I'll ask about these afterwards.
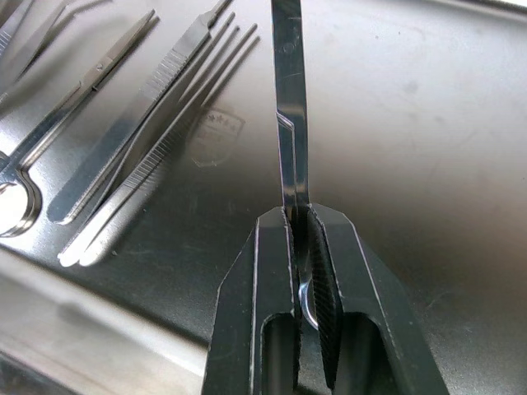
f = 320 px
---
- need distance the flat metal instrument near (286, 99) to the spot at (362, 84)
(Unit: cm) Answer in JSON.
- {"result_cm": 6.4}
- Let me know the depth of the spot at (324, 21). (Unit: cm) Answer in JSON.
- {"result_cm": 15.5}
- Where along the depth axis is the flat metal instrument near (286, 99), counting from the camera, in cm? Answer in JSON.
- {"result_cm": 9.7}
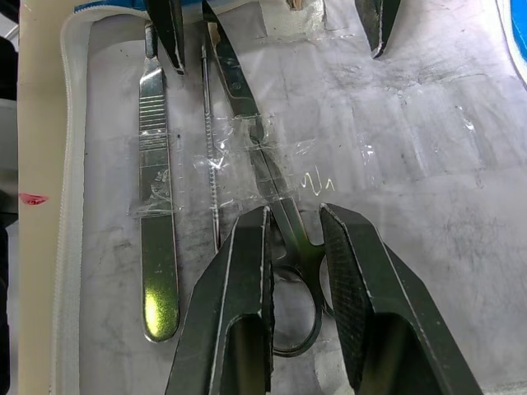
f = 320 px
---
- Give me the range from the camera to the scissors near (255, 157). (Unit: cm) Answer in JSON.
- {"result_cm": 11.3}
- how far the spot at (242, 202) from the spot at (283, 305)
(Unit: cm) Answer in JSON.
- {"result_cm": 3.5}
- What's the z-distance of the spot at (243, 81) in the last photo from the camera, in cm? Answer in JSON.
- {"result_cm": 12.4}
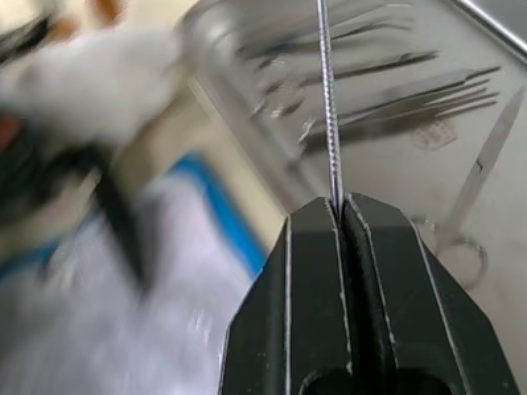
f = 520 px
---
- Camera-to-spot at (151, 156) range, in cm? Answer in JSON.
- {"result_cm": 28.2}
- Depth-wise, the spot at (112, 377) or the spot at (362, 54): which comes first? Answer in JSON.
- {"result": "spot at (112, 377)"}
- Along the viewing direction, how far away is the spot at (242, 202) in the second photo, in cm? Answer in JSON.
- {"result_cm": 10.8}
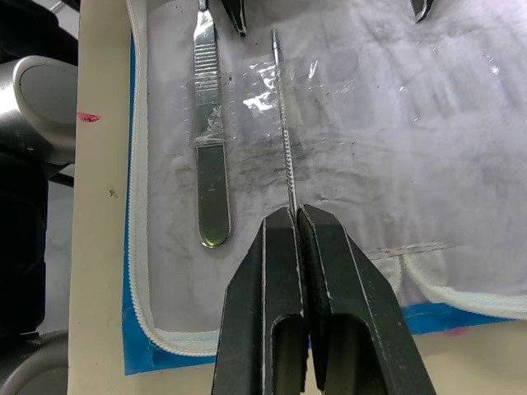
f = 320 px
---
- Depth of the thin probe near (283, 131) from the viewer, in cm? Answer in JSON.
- {"result_cm": 12.1}
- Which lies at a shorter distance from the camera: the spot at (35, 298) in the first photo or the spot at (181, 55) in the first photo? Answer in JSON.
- {"result": "spot at (35, 298) in the first photo"}
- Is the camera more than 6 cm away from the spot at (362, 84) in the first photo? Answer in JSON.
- {"result": true}
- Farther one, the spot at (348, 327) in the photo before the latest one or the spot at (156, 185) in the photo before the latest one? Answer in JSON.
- {"result": "spot at (156, 185) in the photo before the latest one"}
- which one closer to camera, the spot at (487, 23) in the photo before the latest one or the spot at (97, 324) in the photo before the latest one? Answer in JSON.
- {"result": "spot at (97, 324) in the photo before the latest one"}
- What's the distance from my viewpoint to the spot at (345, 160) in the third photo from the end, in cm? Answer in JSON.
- {"result_cm": 11.4}
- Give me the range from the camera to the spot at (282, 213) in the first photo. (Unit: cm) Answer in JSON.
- {"result_cm": 9.2}
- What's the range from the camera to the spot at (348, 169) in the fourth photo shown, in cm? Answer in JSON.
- {"result_cm": 11.5}
